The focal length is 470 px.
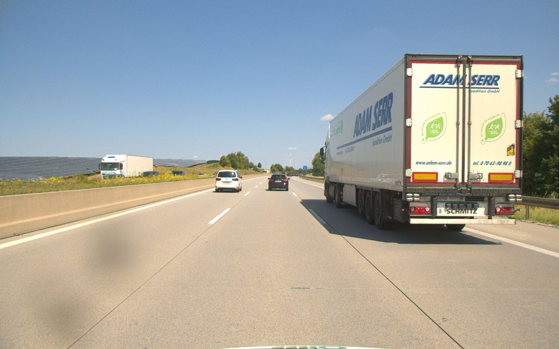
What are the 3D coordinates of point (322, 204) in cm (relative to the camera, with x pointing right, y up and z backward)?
(187, -153, -2291)

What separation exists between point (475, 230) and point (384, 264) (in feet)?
17.2

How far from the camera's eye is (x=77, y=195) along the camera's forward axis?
14.9 meters

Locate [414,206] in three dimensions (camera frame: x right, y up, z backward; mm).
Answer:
(2733, -696, -9829)

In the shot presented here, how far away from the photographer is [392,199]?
1168cm

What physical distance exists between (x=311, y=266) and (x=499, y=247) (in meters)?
4.58

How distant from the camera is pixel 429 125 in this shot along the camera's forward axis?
364 inches

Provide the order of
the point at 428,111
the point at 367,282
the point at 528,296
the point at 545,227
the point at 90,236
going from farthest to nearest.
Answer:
the point at 545,227 > the point at 90,236 > the point at 428,111 > the point at 367,282 > the point at 528,296

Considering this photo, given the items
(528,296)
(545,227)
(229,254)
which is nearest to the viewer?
(528,296)

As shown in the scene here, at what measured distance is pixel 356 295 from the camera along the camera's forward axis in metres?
5.99

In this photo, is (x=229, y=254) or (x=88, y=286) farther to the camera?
(x=229, y=254)

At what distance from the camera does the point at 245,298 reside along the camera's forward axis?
18.9ft

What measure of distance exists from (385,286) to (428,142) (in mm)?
3813

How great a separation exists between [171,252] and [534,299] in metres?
6.21

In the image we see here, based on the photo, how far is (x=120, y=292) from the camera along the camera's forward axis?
19.7ft

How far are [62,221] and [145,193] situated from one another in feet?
30.2

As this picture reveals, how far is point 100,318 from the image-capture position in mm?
4938

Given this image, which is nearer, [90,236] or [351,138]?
[90,236]

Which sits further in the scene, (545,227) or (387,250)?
(545,227)

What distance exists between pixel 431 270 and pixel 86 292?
5120 millimetres

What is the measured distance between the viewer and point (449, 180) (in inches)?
363

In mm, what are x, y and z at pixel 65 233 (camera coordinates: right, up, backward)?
(-5456, -1464, -11720)

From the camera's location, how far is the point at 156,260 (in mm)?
8208
